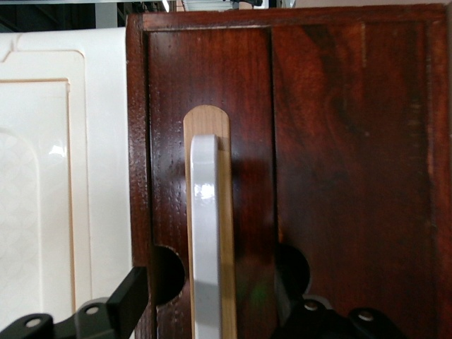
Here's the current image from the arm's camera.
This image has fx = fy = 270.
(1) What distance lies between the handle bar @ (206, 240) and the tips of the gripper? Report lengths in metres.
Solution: 0.022 m.
